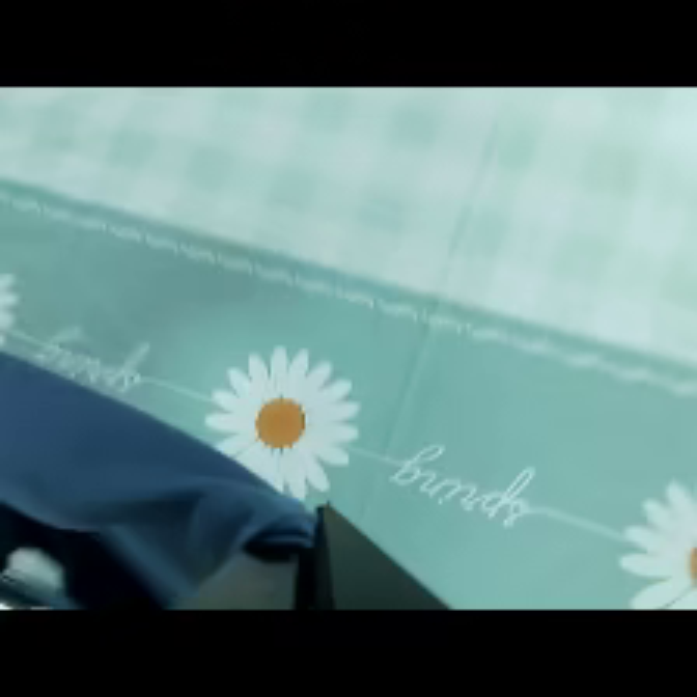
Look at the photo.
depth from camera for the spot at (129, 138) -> I'd estimate 64.6 centimeters.
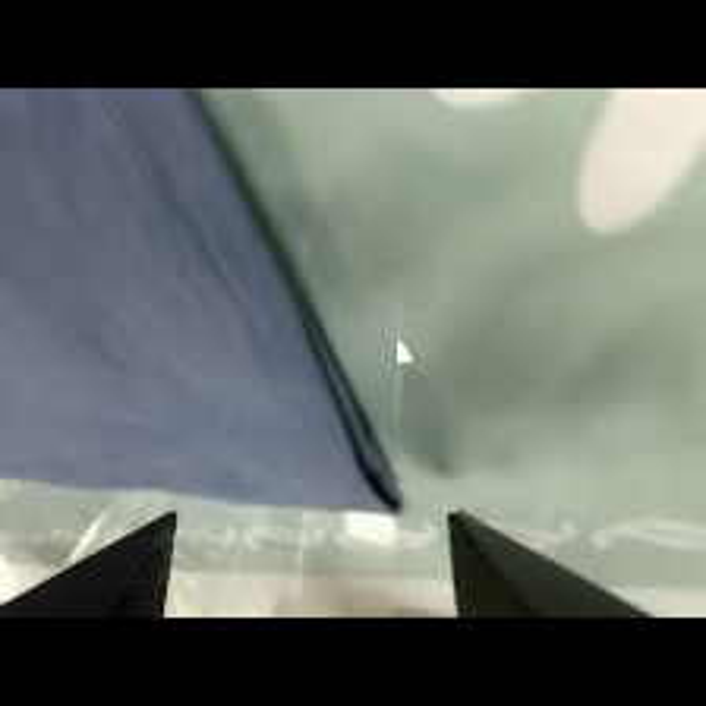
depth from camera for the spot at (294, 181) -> I'd estimate 14.2 centimeters.
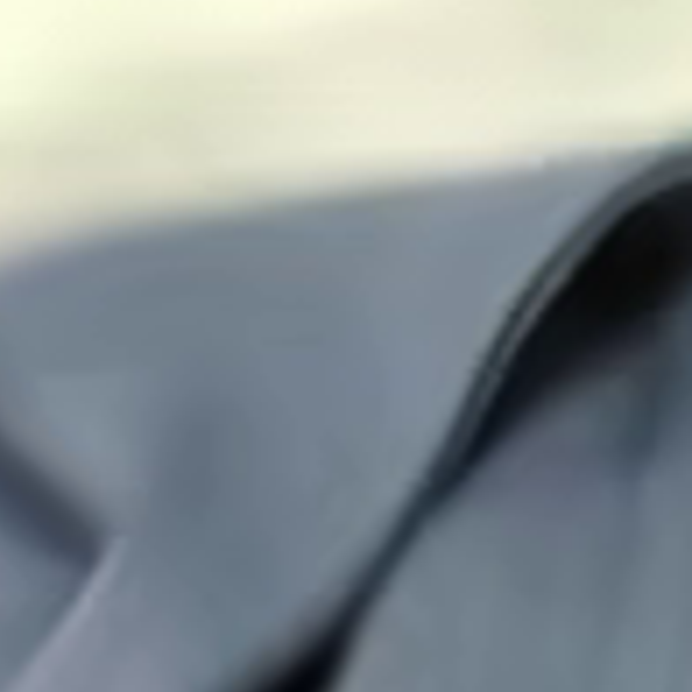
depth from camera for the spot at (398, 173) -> I'd estimate 21.2 centimeters.
